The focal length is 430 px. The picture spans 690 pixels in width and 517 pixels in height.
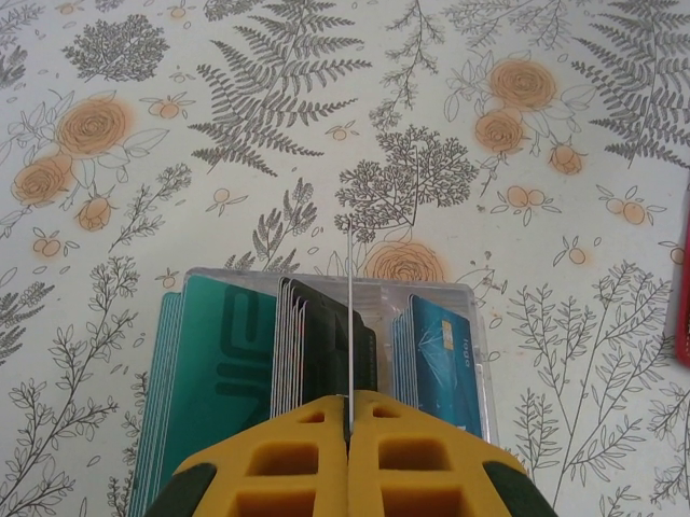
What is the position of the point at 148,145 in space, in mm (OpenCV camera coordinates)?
(-107, -63, 235)

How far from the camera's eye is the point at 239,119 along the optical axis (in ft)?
0.796

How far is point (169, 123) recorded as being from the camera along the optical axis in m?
0.241

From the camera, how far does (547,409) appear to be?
185 mm

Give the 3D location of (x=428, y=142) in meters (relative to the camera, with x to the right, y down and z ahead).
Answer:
(0.049, -0.065, 0.238)

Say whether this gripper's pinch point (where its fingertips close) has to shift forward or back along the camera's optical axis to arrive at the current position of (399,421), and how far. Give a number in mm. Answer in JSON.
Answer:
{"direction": "back", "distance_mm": 17}

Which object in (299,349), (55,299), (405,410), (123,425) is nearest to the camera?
(405,410)

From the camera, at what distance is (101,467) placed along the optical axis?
0.175 m

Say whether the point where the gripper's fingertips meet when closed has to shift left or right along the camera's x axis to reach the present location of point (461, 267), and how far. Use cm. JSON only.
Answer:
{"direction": "right", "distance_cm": 5.8}

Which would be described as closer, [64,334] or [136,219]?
[64,334]

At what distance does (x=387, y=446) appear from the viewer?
0.228 ft

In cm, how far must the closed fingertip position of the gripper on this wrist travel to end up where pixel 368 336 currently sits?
5.2

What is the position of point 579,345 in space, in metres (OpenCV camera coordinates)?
(0.111, 0.040, 0.195)

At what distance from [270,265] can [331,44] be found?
0.152 meters

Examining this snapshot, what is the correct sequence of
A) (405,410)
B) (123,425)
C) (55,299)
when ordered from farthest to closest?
(55,299) > (123,425) > (405,410)

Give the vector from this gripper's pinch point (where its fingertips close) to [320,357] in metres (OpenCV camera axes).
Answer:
(-0.008, -0.004, 0.042)

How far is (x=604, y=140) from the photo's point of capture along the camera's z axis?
0.239m

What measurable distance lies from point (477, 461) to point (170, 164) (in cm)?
21.9

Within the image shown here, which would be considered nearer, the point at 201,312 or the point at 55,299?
the point at 201,312

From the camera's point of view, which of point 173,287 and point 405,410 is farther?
point 173,287

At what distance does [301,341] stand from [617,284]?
167 mm

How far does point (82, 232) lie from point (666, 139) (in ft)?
1.062

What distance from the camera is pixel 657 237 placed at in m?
0.217

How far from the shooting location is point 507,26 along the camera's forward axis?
27.3 cm

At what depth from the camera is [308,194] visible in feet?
0.735

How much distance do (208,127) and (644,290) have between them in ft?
0.799

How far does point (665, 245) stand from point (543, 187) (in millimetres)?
66
